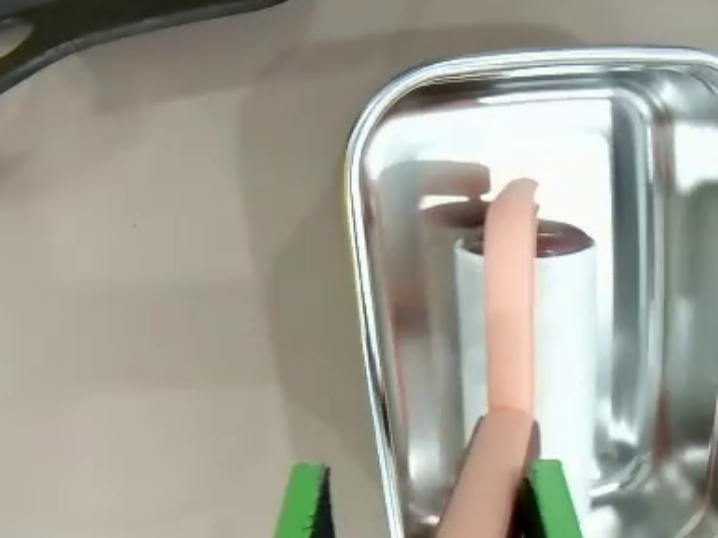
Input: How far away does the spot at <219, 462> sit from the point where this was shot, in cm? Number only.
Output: 24.0
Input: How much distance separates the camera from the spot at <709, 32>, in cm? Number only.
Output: 22.2
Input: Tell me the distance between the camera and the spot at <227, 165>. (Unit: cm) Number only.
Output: 21.5
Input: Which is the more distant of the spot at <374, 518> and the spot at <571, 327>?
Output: spot at <374, 518>
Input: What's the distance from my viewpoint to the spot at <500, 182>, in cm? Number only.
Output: 22.6
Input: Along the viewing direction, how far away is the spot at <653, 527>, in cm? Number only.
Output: 23.4
